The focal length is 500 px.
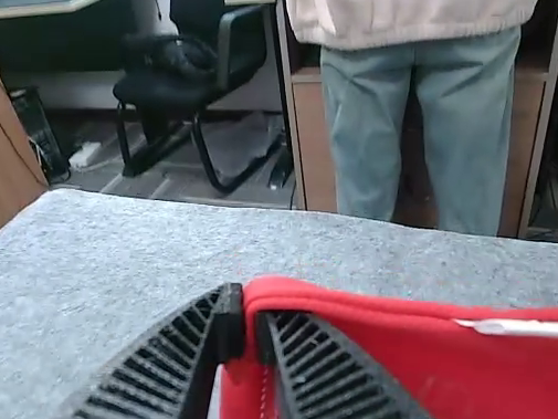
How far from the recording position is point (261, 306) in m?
0.120

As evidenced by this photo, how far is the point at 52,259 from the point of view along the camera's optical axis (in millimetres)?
460

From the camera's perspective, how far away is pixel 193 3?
5.453 feet

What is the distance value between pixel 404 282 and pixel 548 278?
4.03 inches

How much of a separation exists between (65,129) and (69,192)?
185.6 cm

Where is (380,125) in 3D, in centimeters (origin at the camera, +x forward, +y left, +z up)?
(83.6, -16.8, 13.9)

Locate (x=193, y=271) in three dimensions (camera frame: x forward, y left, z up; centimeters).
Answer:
(42.4, 7.2, -5.2)

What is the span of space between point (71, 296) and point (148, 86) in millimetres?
1253

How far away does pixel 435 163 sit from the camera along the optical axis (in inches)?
34.49

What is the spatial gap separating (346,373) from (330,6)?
2.312ft

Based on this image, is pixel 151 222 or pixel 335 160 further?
pixel 335 160

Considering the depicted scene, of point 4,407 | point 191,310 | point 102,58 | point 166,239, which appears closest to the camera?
point 191,310

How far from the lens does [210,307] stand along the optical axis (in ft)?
0.391

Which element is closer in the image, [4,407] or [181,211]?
[4,407]

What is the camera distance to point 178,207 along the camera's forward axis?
1.652ft

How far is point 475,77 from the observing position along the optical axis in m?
0.763

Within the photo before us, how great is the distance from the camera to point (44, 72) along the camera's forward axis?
199.0 cm

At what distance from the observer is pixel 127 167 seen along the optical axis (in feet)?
6.133

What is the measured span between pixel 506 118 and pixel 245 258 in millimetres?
590

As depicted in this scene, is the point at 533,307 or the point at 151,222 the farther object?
the point at 151,222

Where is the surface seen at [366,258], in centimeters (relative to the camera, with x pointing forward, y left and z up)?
(41.4, -7.1, -4.0)

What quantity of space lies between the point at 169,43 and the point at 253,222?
4.128ft

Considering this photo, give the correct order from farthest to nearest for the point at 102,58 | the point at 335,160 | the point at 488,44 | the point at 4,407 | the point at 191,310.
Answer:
the point at 102,58 → the point at 335,160 → the point at 488,44 → the point at 4,407 → the point at 191,310
